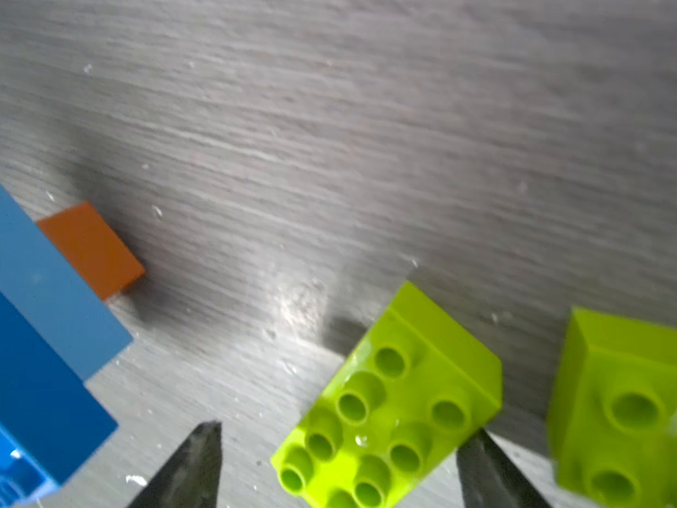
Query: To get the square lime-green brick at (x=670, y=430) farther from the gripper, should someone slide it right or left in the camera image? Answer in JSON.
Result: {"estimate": "right"}
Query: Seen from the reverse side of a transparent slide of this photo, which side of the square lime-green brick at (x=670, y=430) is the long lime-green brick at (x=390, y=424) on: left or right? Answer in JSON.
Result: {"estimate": "right"}
